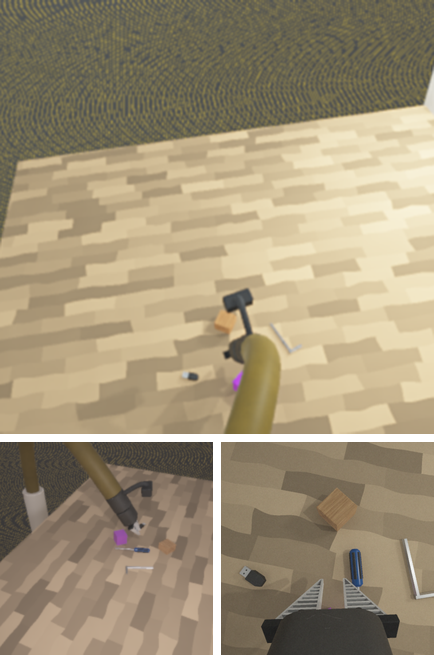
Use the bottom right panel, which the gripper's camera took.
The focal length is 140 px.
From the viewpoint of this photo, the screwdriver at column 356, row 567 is 17.9 cm away.
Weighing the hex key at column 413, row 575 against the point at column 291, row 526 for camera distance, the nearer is the hex key at column 413, row 575.
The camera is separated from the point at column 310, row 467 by 22.3 cm.
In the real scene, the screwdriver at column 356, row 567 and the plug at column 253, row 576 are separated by 13.6 cm, point to point.
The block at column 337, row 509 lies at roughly 18.1 cm from the camera.
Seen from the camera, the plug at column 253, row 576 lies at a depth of 19.6 cm.
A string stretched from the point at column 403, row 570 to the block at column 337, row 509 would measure 12.4 cm.
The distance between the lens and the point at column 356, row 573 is 17.8 cm.
